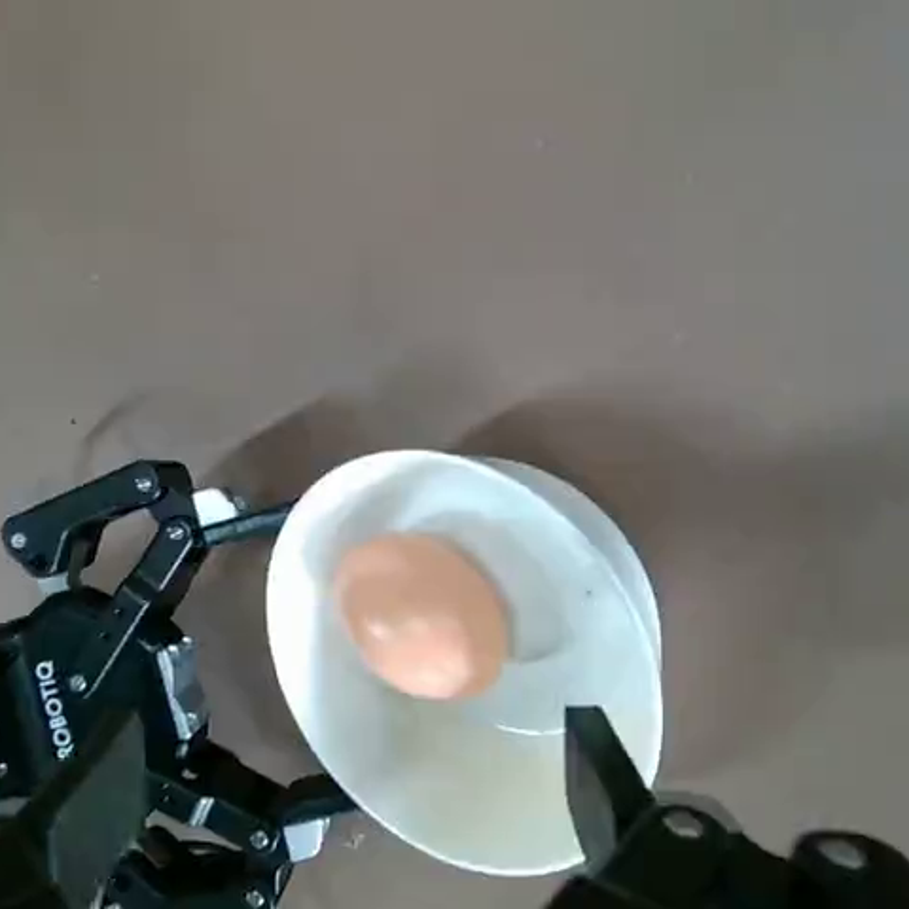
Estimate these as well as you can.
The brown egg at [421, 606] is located 4.4 centimeters from the end effector's fingertips.
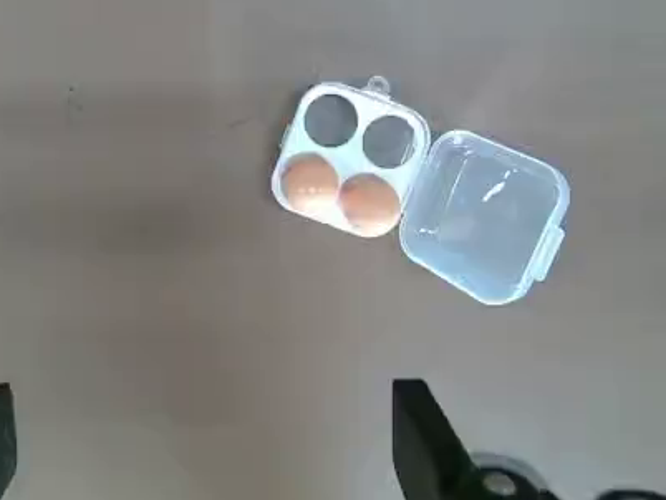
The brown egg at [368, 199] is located 31.6 centimeters from the end effector's fingertips.
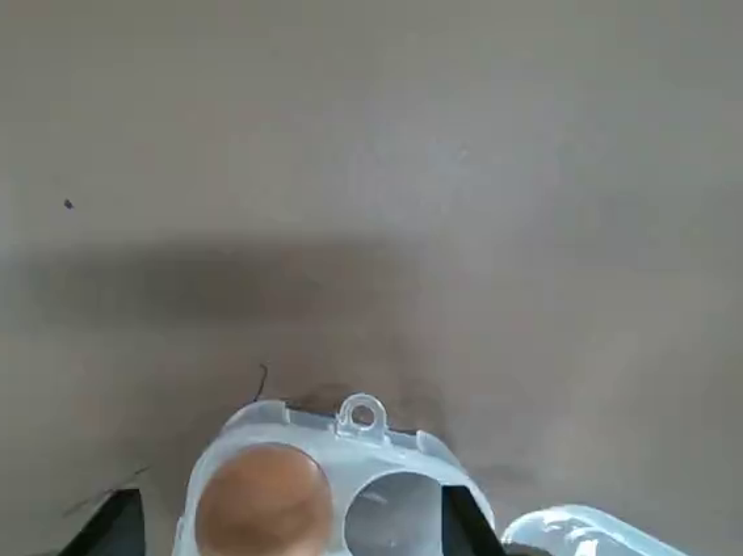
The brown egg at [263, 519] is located 1.4 centimeters from the end effector's fingertips.
